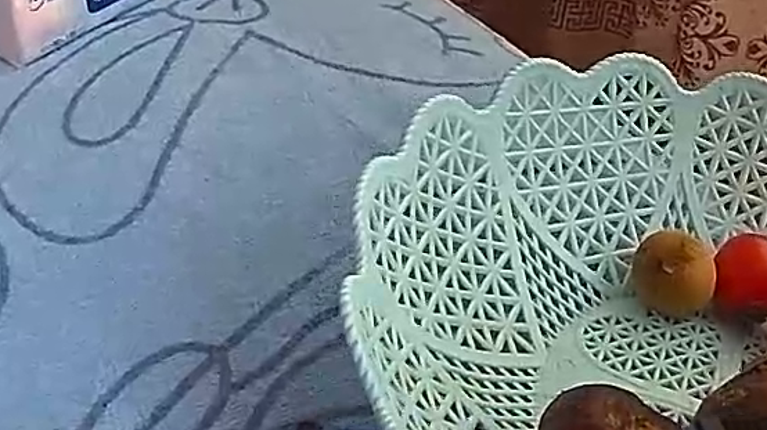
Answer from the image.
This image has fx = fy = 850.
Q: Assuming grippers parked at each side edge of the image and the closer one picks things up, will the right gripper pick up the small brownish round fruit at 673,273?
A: yes
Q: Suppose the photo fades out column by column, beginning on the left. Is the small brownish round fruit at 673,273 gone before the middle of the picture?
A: no
